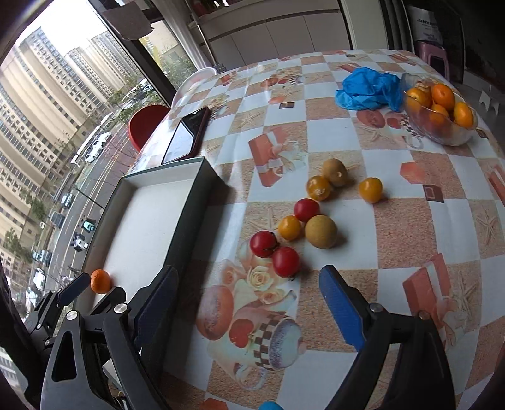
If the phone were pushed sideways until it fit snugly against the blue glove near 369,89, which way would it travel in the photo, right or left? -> right
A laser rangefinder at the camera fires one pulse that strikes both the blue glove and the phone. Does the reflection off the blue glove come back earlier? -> yes
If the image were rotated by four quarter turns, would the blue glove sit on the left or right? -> right
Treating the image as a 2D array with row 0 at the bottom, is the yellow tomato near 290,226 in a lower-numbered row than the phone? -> yes
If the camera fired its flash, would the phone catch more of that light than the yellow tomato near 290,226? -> no
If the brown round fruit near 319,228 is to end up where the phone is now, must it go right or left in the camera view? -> left
